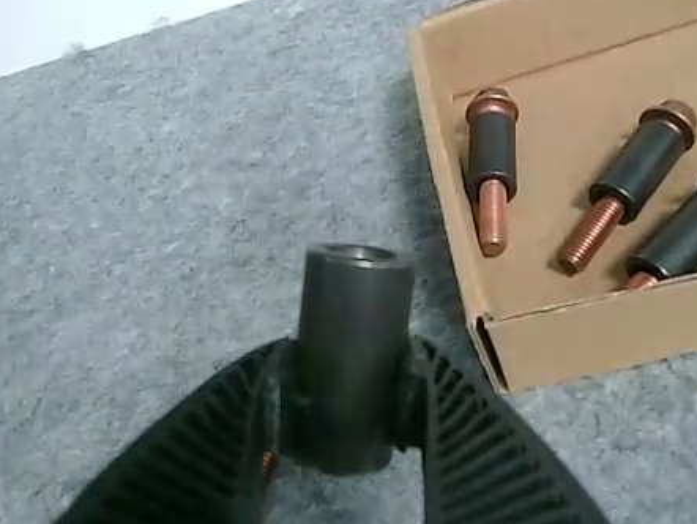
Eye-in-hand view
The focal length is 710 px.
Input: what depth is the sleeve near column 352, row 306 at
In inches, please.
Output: 4.7 inches.
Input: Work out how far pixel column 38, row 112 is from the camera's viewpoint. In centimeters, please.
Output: 43.0 centimeters.
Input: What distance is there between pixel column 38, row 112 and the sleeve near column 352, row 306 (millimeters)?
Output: 375 millimeters.
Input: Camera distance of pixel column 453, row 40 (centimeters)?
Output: 28.3 centimeters.
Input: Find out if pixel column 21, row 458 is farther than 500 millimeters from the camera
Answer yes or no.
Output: No.
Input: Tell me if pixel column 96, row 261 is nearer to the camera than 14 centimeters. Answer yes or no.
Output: No.
